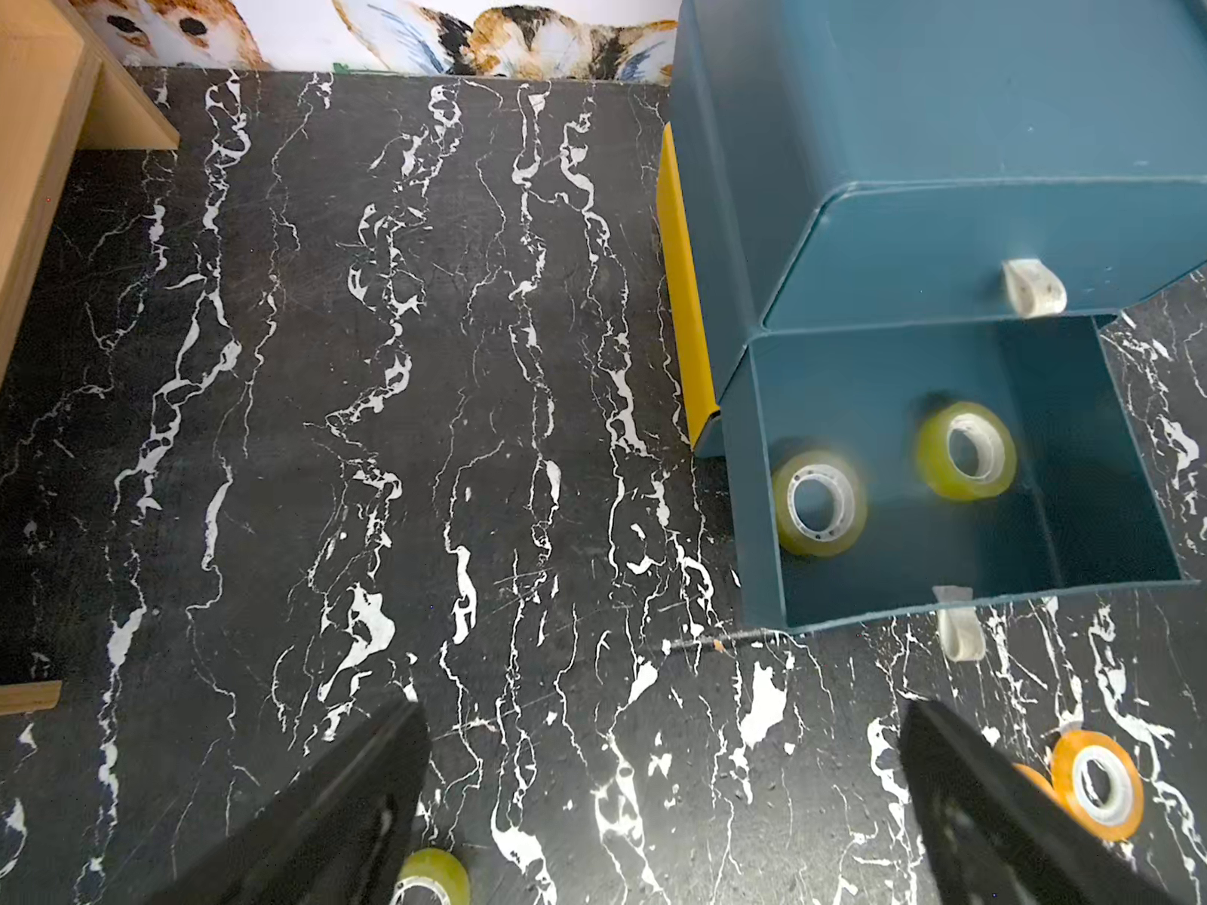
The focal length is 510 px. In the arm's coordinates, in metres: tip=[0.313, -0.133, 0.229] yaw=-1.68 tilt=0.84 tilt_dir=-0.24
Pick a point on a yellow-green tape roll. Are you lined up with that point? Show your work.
Yellow-green tape roll: pixel (963, 419)
Where the gripper would land, going straight down: (613, 673)
Offset right in the picture: about 0.185 m
Offset up in the picture: about 0.124 m
Picture right, in the arm's axes = (cos(yaw), sin(yaw)) = (cos(-1.68), sin(-1.68)) = (-0.109, -0.994)
Picture up, in the arm's axes = (-sin(yaw), cos(yaw)) = (0.994, -0.109)
Move = offset right * picture right + offset up * picture up = 0.185 * (-0.109, -0.994) + 0.124 * (0.994, -0.109) = (0.103, -0.197) m
Target = tip + move = (0.313, -0.133) + (0.103, -0.197) = (0.416, -0.330) m
Length of the move = sqrt(0.103^2 + (-0.197)^2) = 0.222 m
Lined up (within 0.02 m)? 0.222 >= 0.02, so no
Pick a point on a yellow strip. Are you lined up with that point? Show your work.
Yellow strip: pixel (701, 406)
Where the gripper would land, going straight down: (613, 673)
Offset right in the picture: about 0.045 m
Offset up in the picture: about 0.141 m
Picture right, in the arm's axes = (cos(yaw), sin(yaw)) = (cos(-1.68), sin(-1.68)) = (-0.109, -0.994)
Picture up, in the arm's axes = (-sin(yaw), cos(yaw)) = (0.994, -0.109)
Move = offset right * picture right + offset up * picture up = 0.045 * (-0.109, -0.994) + 0.141 * (0.994, -0.109) = (0.135, -0.060) m
Target = tip + move = (0.313, -0.133) + (0.135, -0.060) = (0.448, -0.193) m
Length of the move = sqrt(0.135^2 + (-0.060)^2) = 0.148 m
Lined up (within 0.02 m)? 0.148 >= 0.02, so no
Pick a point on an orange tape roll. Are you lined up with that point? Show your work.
Orange tape roll: pixel (1109, 815)
Where the gripper would land, going straight down: (613, 673)
Offset right in the picture: about 0.302 m
Offset up in the picture: about -0.076 m
Picture right, in the arm's axes = (cos(yaw), sin(yaw)) = (cos(-1.68), sin(-1.68)) = (-0.109, -0.994)
Picture up, in the arm's axes = (-sin(yaw), cos(yaw)) = (0.994, -0.109)
Move = offset right * picture right + offset up * picture up = 0.302 * (-0.109, -0.994) + (-0.076) * (0.994, -0.109) = (-0.108, -0.292) m
Target = tip + move = (0.313, -0.133) + (-0.108, -0.292) = (0.205, -0.425) m
Length of the move = sqrt((-0.108)^2 + (-0.292)^2) = 0.311 m
Lined up (within 0.02 m)? 0.311 >= 0.02, so no
